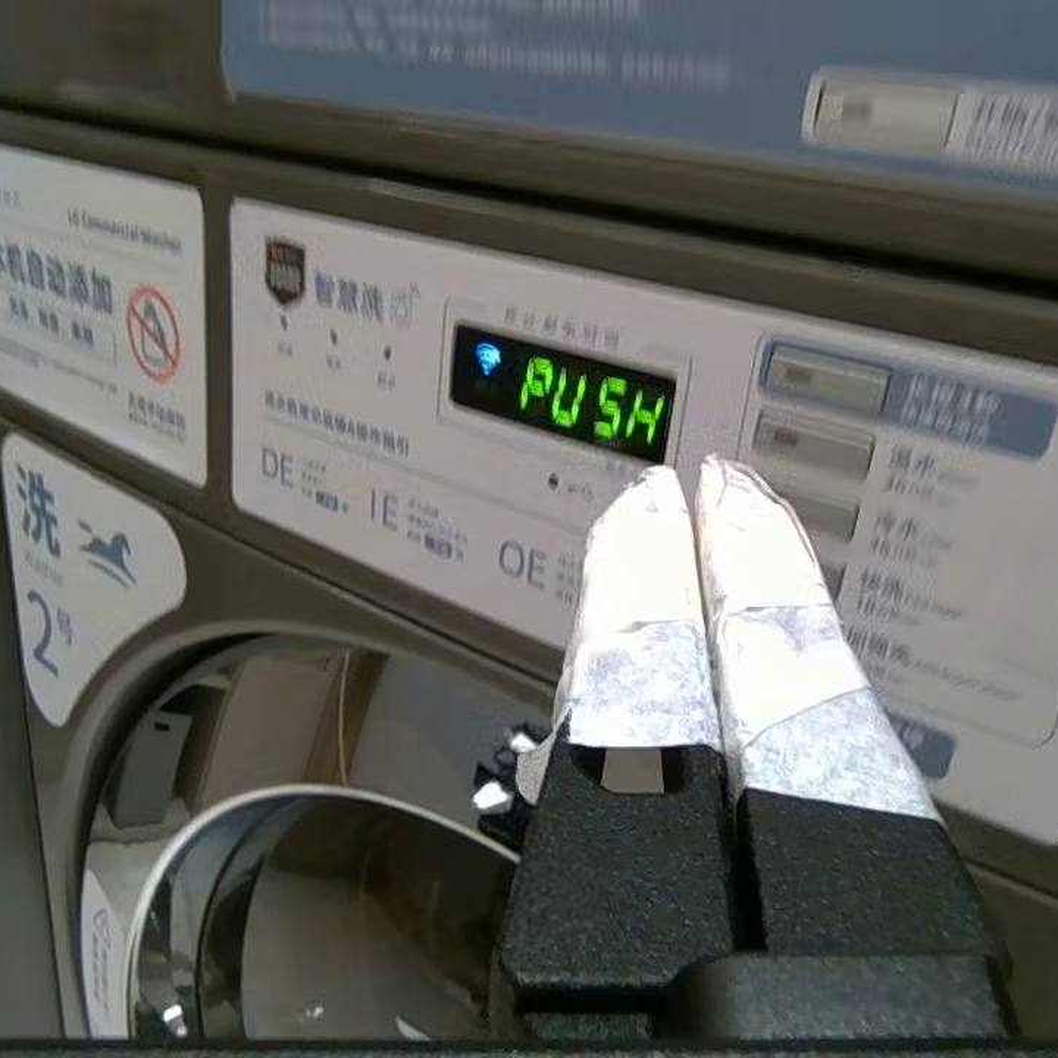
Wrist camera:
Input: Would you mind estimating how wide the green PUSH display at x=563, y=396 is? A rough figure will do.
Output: Around 2 cm across.
